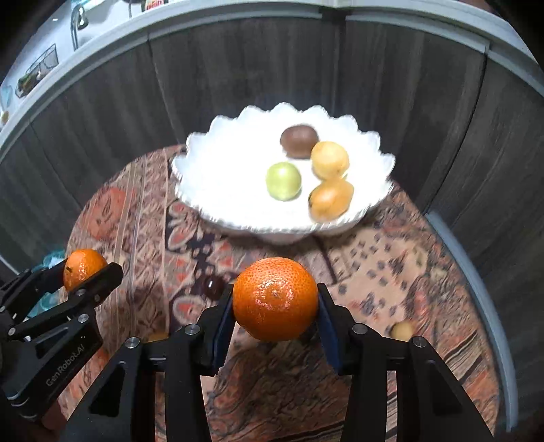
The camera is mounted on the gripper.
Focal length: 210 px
Operator: Which would a tape measure from the camera show a smaller reading for, the kiwi or the small yellow fruit located at (402,330)?
Robot: the small yellow fruit
Operator: If the small yellow fruit located at (402,330) and the kiwi were packed into a tray keeping their left-to-right order from the photo, which end would the kiwi go in, left or right?
Robot: left
Operator: I want a half-size crop that excludes the small yellow fruit located at (402,330). Which half do I discard, left or right?
Robot: right
Operator: Treating the image as a 2D array with row 0 at the bottom, is the small yellow fruit located at (402,330) in a lower-numbered row than the kiwi?
Robot: yes
Operator: A gripper starting at the camera moves straight at a fixed speed. Which of the small yellow fruit located at (402,330) or the kiwi takes less time to reach?
Robot: the small yellow fruit
Operator: Reading the image from its top edge downward, does the small yellow fruit located at (402,330) come after the green fruit located at (283,181)?
Robot: yes
